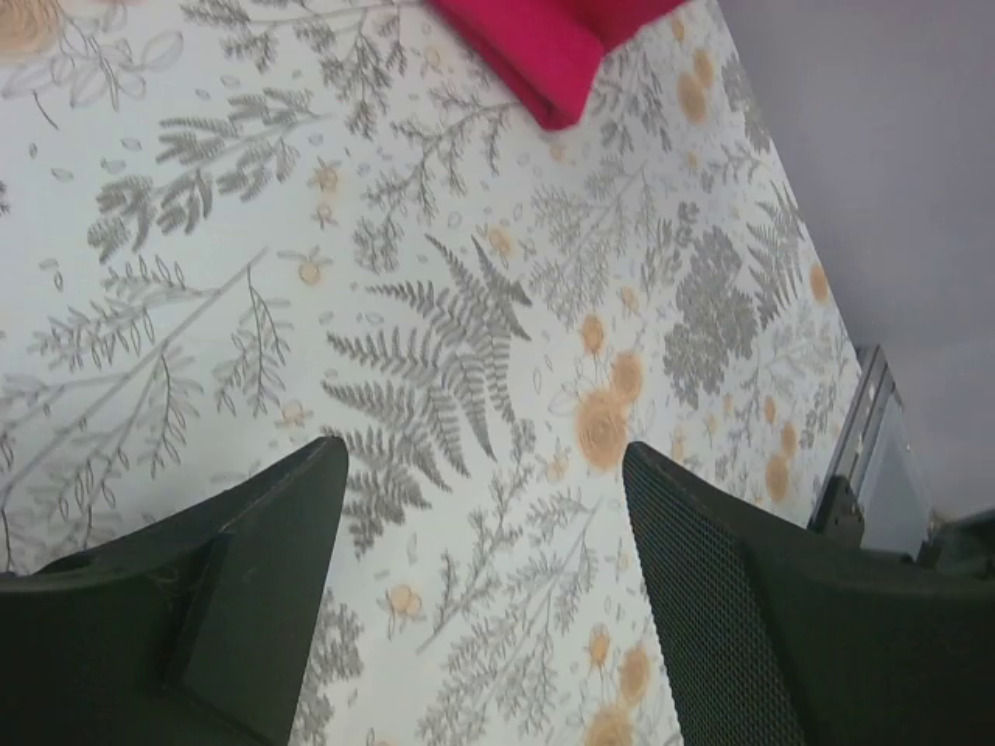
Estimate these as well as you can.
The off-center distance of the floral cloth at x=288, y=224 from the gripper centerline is 7.7 cm to the left.
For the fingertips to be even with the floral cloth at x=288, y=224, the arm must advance 11.8 cm.
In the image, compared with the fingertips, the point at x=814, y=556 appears lower.
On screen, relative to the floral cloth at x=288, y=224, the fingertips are lower.
